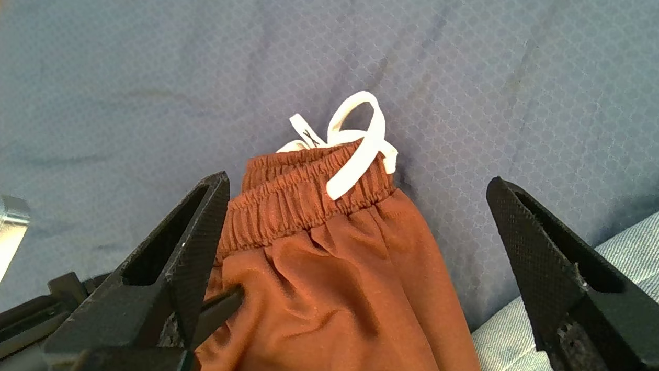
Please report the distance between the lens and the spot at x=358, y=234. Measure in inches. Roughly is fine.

8 inches

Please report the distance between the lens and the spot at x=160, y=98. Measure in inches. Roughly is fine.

11 inches

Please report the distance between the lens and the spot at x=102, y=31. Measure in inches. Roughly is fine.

12 inches

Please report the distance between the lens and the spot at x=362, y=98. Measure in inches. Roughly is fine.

9 inches

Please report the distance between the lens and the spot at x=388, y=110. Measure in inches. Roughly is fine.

10 inches

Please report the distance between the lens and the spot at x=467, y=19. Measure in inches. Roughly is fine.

9 inches

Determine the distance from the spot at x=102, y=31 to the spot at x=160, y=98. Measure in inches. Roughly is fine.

3 inches

